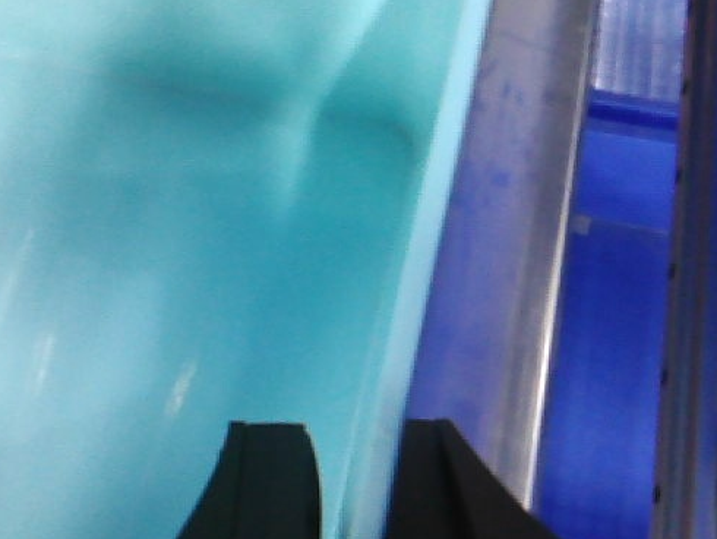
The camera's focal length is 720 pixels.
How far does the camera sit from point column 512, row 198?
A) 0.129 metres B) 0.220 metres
B)
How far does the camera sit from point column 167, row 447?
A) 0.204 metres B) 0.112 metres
A)
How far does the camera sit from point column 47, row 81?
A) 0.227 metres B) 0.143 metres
A)
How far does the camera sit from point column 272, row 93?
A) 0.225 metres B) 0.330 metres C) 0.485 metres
A)
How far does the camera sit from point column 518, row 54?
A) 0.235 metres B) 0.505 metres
A)
